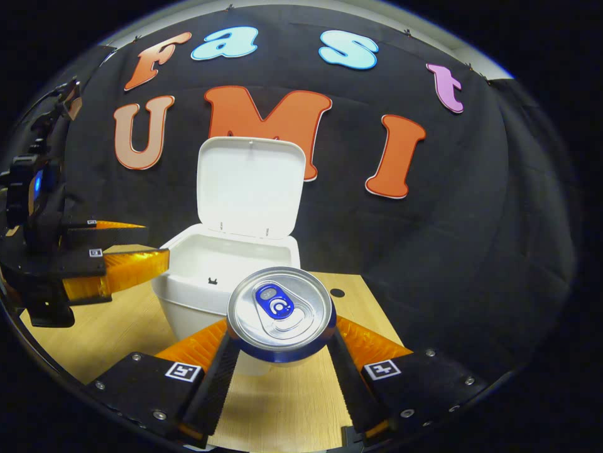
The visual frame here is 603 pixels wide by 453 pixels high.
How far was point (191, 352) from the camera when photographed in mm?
78

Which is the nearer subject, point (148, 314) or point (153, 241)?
point (148, 314)

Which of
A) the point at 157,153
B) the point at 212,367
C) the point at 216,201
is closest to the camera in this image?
the point at 212,367

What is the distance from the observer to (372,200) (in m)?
0.55

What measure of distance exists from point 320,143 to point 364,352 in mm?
504

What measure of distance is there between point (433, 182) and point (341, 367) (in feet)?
2.04

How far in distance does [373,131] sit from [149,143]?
25.85 inches

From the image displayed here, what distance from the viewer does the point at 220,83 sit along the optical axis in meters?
0.38

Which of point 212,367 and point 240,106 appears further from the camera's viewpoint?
point 240,106

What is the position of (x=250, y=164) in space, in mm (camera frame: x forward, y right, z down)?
(299, -78, -112)

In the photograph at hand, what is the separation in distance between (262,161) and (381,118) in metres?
0.38

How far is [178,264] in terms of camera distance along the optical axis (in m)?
0.27

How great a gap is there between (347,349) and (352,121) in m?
0.54

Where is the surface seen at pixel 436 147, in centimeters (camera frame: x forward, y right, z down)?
(46.3, 41.5, -26.9)

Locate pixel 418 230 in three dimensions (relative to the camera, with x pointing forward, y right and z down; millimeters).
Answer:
(566, 376, 12)

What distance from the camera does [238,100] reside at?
409 mm

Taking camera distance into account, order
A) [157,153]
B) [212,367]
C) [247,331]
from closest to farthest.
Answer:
[212,367]
[247,331]
[157,153]

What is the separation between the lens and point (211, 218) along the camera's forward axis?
33.1 centimetres

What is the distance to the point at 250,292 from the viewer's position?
11.4 centimetres

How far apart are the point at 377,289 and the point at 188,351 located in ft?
2.33

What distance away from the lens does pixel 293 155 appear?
294 mm

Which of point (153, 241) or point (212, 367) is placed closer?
point (212, 367)

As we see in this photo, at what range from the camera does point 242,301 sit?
0.363ft
